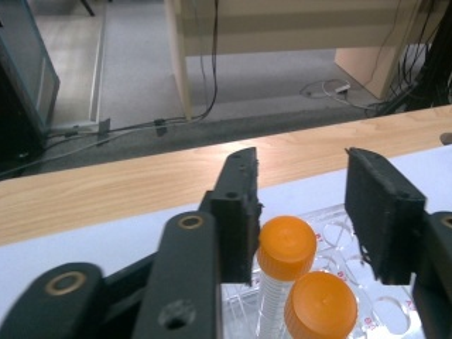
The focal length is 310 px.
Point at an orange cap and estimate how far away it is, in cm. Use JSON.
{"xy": [287, 238], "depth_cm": 10.7}
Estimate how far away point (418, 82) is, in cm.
141.1
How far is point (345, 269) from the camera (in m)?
0.237
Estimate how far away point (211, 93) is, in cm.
172.5
